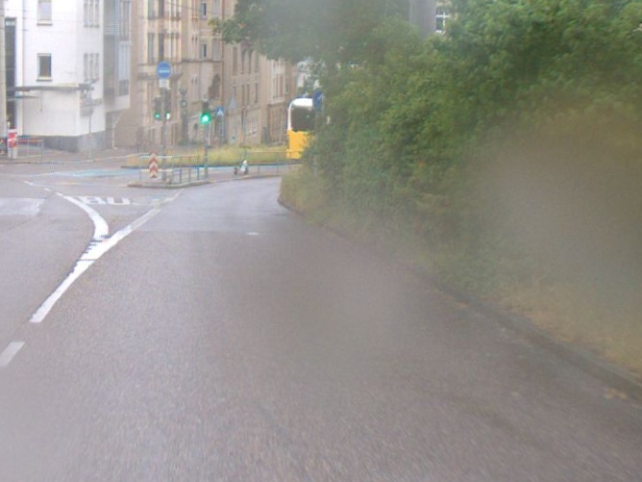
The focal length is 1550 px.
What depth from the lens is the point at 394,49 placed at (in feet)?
83.3

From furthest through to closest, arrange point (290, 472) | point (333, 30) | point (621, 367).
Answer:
point (333, 30), point (621, 367), point (290, 472)

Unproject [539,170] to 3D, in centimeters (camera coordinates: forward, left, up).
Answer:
(1510, -210, 65)

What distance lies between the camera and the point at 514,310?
47.9 feet

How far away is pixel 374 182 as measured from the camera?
84.4 feet

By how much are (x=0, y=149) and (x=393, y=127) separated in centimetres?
5263

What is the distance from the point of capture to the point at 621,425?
30.6ft

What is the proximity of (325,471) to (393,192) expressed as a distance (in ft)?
54.1

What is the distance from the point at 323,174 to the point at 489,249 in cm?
2404

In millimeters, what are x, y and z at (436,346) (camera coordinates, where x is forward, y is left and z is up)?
(12804, -940, -818)

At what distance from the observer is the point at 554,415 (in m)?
9.61

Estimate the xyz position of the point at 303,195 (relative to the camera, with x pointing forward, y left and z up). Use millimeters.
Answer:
(39145, 457, 1097)

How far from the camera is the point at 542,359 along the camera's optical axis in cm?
1207

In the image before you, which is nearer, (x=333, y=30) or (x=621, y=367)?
(x=621, y=367)

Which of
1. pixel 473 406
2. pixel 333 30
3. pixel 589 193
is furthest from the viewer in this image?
pixel 333 30

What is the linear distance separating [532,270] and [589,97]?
1.64 m

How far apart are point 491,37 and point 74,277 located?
20.7 ft

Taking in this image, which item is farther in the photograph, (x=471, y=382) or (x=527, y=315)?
(x=527, y=315)

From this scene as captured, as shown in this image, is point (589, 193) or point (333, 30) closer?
point (589, 193)

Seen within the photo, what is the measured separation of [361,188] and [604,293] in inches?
647

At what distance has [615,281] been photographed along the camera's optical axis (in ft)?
40.5

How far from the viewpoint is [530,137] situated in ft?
48.8

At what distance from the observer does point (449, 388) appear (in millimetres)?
10758
